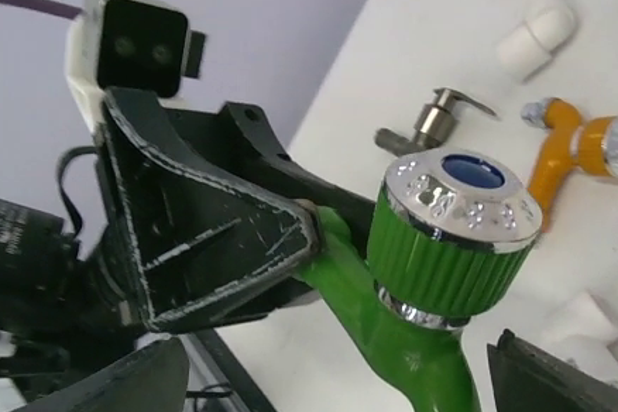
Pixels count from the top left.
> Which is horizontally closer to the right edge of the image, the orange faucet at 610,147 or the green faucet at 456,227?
the orange faucet
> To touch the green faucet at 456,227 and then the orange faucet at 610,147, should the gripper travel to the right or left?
right
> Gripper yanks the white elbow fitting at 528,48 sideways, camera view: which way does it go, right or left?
left
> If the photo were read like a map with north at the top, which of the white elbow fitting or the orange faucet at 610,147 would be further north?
the white elbow fitting
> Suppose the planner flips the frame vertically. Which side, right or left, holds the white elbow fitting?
right
